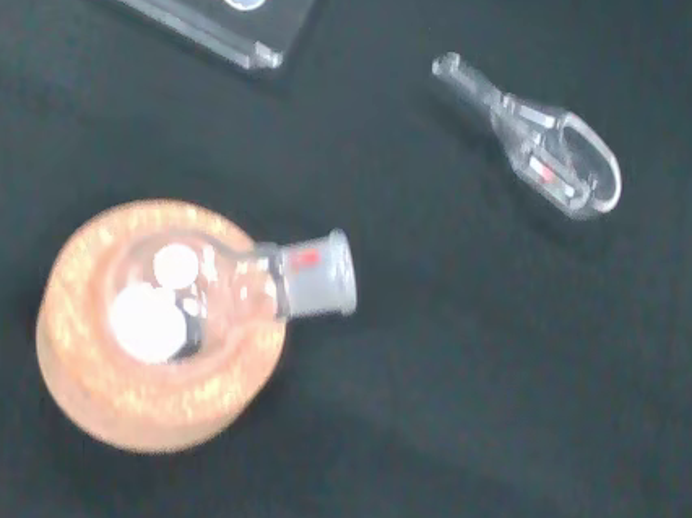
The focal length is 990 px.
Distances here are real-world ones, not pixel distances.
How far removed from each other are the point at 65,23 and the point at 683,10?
0.361 metres

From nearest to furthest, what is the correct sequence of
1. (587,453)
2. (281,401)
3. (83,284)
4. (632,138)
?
(83,284)
(281,401)
(587,453)
(632,138)

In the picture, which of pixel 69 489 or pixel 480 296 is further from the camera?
pixel 480 296

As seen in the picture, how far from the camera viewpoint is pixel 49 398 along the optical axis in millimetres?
343

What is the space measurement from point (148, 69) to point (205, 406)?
16.1 cm

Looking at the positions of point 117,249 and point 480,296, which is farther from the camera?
point 480,296

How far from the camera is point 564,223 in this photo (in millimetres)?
467

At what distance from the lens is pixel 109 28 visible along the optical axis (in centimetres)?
41.5

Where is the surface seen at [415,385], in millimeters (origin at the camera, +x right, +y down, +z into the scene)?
(28, 51, 398)

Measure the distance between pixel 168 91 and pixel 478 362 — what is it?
0.171m

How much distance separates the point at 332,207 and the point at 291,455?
108 millimetres

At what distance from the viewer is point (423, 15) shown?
1.607 ft

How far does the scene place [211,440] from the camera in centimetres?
35.7

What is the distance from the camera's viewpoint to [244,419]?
1.199 feet

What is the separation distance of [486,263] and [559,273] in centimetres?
3.9

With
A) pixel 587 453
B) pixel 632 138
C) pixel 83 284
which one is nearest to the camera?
pixel 83 284

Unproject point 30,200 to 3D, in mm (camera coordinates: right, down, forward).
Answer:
(-114, -22, 370)

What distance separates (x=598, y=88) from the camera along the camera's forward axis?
518 millimetres

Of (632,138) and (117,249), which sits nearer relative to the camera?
(117,249)

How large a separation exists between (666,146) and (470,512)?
9.48 inches

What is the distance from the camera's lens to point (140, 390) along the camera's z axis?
0.314 meters

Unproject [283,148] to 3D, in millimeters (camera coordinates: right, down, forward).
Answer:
(-27, -47, 422)

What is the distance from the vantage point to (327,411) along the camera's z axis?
0.379 meters
